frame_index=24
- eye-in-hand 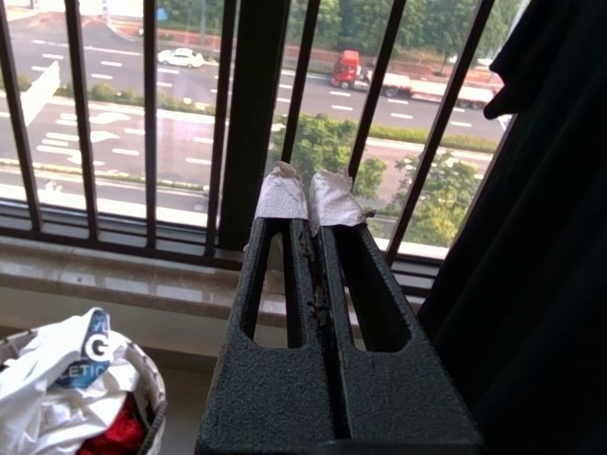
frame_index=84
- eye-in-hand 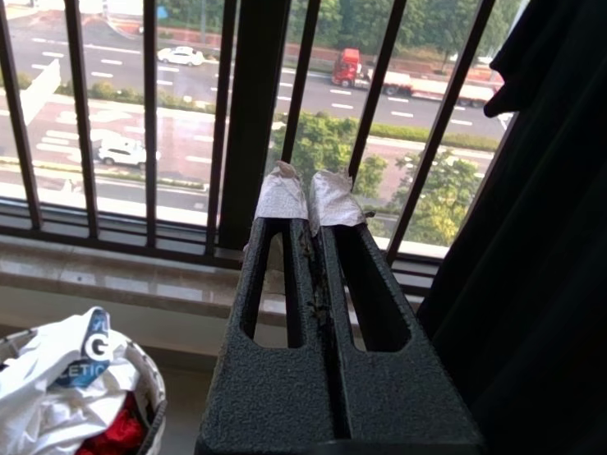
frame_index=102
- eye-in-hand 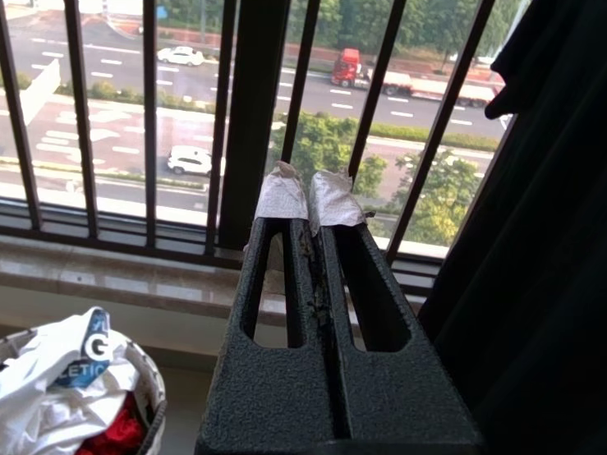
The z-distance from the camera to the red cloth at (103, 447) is 805 millimetres.
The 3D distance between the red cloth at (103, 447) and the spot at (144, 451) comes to 64 millimetres.
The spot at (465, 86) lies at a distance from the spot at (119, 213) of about 775 millimetres.
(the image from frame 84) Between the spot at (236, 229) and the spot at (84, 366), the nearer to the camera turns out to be the spot at (84, 366).
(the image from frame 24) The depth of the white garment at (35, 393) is 751 millimetres.
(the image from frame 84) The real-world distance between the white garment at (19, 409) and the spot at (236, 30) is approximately 670 millimetres.
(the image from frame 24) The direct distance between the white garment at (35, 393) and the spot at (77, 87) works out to 545 millimetres.
